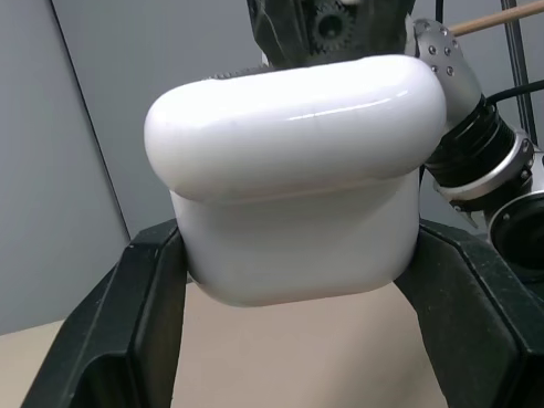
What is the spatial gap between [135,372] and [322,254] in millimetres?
42

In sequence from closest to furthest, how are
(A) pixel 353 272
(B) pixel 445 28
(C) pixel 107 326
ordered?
(C) pixel 107 326, (A) pixel 353 272, (B) pixel 445 28

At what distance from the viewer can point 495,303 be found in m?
0.064

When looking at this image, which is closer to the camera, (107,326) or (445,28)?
(107,326)

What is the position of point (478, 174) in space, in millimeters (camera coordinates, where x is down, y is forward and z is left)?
(-20, 290, -135)

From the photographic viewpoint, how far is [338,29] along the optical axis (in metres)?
0.133

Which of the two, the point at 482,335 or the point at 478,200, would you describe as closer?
the point at 482,335

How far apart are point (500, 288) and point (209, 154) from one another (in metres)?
0.049

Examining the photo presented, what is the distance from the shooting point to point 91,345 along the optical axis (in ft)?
0.195

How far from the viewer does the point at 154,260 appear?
7.6 centimetres

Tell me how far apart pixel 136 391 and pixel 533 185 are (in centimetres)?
30.3

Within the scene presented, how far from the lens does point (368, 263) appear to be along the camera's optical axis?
8.7cm

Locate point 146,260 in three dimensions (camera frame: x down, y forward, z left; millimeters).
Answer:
(10, 76, 22)

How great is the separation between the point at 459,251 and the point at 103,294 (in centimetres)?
6.0

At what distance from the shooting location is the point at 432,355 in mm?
81

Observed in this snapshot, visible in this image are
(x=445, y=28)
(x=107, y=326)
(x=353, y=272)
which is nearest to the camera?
(x=107, y=326)

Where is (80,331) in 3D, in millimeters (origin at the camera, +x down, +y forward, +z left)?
(18, 61, 28)

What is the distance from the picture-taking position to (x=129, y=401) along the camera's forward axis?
0.202ft

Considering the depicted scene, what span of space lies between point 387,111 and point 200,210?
0.123 feet

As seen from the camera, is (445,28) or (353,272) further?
(445,28)

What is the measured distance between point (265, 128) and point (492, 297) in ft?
0.138

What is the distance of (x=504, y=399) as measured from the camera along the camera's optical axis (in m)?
0.061

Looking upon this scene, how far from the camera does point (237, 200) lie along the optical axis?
0.246 ft
